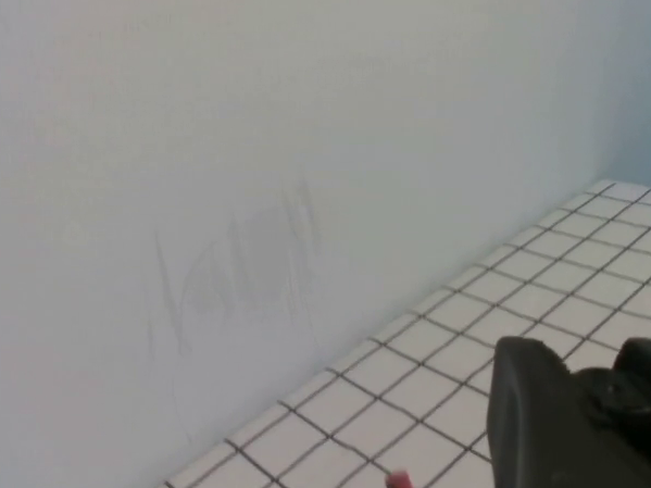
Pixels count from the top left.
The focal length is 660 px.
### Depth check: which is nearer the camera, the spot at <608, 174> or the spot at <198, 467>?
The spot at <198, 467>

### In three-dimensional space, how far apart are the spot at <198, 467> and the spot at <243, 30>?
10.8 inches

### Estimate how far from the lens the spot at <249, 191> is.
16.3 inches

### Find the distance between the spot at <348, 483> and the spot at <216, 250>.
6.4 inches

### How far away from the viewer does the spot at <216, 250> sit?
16.1 inches

